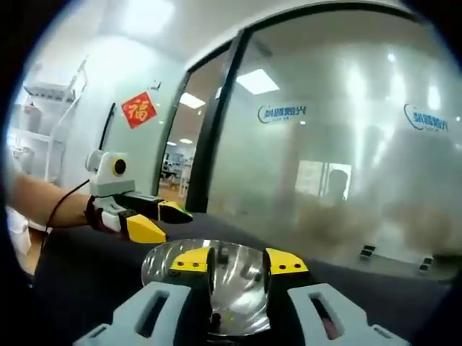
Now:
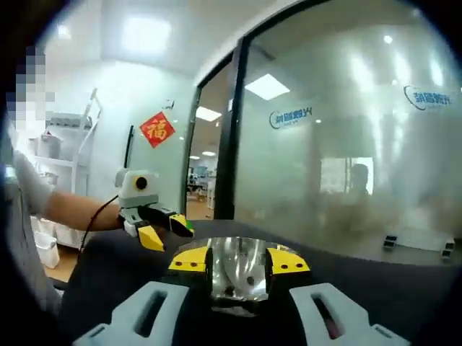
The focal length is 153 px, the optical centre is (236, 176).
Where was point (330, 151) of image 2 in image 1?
[312, 154]
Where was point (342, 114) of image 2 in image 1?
[330, 120]
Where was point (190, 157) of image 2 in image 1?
[168, 143]
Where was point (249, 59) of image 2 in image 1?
[246, 51]
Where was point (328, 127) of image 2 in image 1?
[312, 130]
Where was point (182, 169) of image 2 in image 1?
[158, 155]
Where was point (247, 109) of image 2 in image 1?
[234, 101]
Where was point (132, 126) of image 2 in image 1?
[114, 104]
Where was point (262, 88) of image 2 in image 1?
[251, 82]
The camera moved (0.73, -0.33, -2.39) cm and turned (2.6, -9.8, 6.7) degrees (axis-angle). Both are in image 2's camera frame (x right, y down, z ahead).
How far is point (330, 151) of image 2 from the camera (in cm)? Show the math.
Match in image 1: (312, 154)
Lens distortion: too large to triangulate
Depth ≈ 48.7 cm
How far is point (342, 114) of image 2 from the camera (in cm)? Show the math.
Match in image 1: (330, 120)
Lens distortion: too large to triangulate
Depth ≈ 44.1 cm
